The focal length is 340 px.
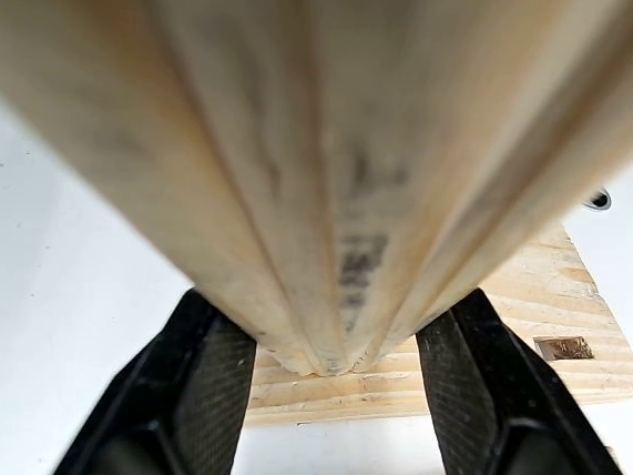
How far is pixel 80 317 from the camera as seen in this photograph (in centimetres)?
17.7

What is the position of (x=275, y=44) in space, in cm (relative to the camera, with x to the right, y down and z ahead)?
(-0.4, -2.1, 3.8)

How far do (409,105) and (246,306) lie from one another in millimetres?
45

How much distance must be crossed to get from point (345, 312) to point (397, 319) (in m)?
0.01

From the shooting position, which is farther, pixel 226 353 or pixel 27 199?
pixel 27 199

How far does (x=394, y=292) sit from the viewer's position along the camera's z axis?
0.06m

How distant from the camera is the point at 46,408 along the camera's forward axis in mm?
153

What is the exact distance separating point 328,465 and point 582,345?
0.524 feet

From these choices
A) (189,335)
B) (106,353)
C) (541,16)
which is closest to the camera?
(541,16)

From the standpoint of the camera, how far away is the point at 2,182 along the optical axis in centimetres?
21.3

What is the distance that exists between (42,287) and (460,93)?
22.0 centimetres

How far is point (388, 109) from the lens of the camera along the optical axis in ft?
0.13

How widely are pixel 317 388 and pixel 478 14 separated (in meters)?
0.16

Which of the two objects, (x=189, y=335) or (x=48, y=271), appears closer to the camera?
(x=189, y=335)

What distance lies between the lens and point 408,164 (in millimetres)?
43

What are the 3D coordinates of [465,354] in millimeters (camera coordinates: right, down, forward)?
(28, 22, 60)

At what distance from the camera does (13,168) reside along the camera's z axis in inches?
8.68

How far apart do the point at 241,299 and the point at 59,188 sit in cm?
21.7

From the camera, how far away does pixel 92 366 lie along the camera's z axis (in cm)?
16.6

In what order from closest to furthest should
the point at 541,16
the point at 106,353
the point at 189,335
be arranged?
the point at 541,16
the point at 189,335
the point at 106,353

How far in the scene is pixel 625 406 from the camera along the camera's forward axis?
0.20 metres

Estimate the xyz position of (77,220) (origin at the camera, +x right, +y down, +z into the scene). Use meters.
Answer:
(-0.142, -0.010, 0.208)

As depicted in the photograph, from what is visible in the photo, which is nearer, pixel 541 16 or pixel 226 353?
pixel 541 16
